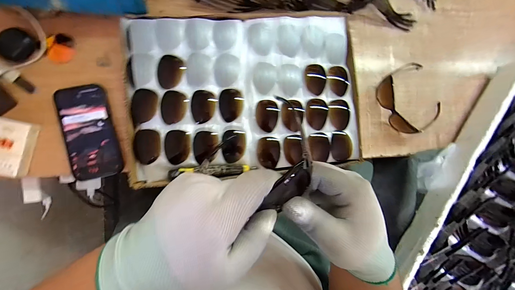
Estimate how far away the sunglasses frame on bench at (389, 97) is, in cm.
48.9
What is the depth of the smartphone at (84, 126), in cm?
39.5
